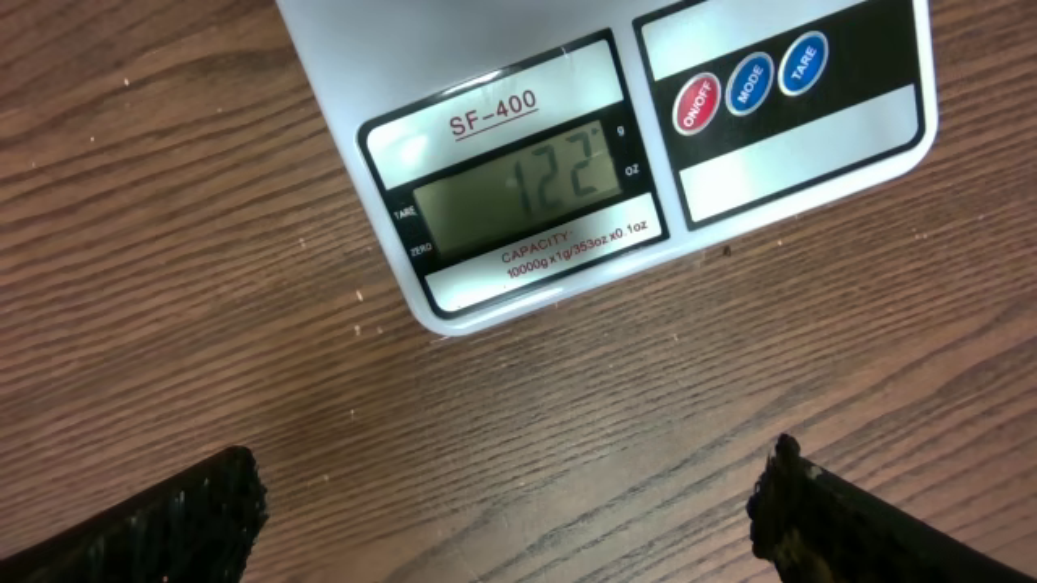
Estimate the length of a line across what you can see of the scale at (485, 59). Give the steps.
Real size ≈ 15.2 cm
Edges: (347, 168), (911, 168)
Size in the image = 911 - 347 = 564 px
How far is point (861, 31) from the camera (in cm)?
13.2
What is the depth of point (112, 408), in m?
0.164
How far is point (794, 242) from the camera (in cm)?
16.1
